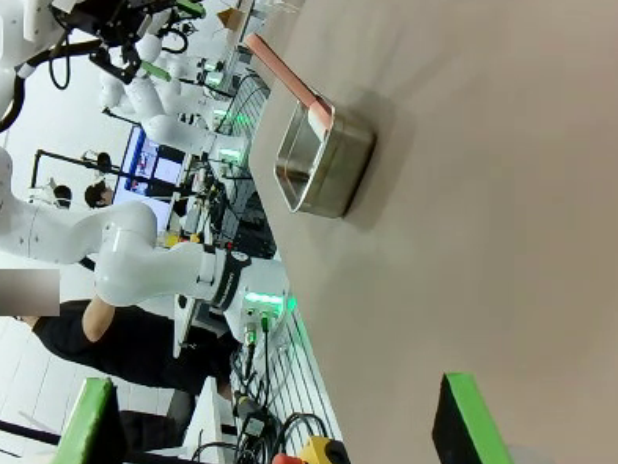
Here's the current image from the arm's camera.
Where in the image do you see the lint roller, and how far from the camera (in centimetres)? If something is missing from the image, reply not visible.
not visible
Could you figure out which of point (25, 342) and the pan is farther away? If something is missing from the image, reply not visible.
In terms of distance to the camera, between point (25, 342) and the pan the larger belongs to point (25, 342).
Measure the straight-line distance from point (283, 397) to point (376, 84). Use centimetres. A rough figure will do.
From point (283, 397) to point (376, 84) it is 66 cm.
